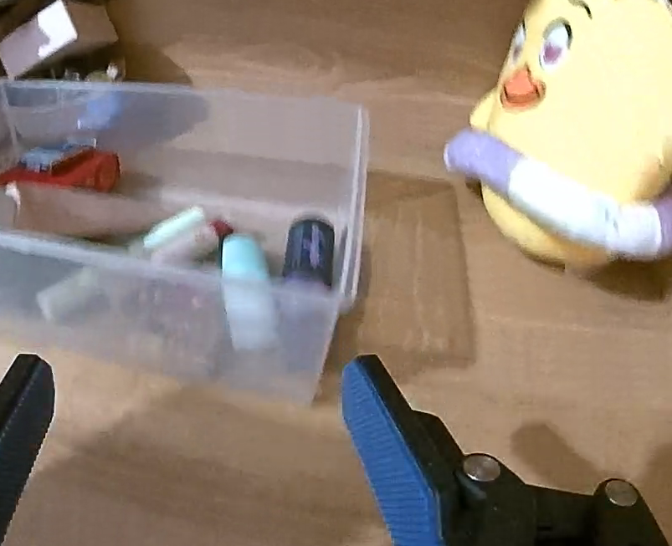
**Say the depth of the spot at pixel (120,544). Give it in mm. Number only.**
164

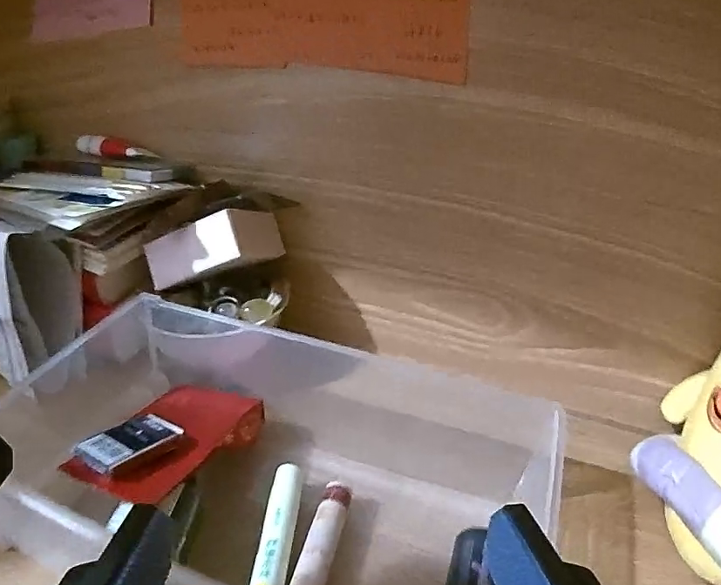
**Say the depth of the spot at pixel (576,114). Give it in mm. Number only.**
297

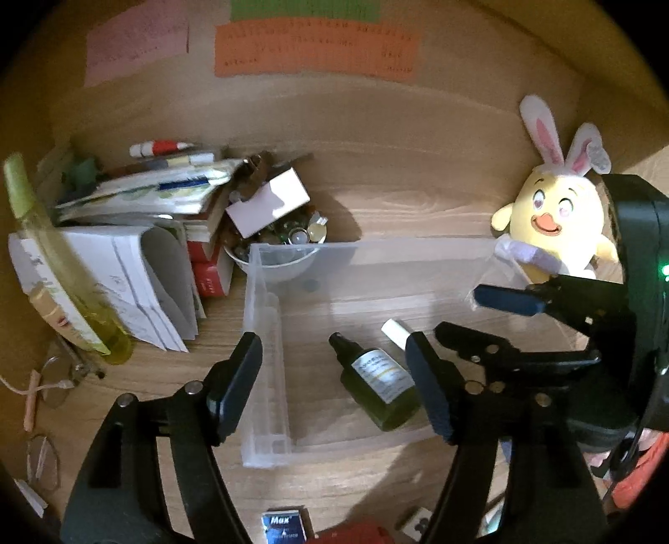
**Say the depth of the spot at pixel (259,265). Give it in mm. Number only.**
198

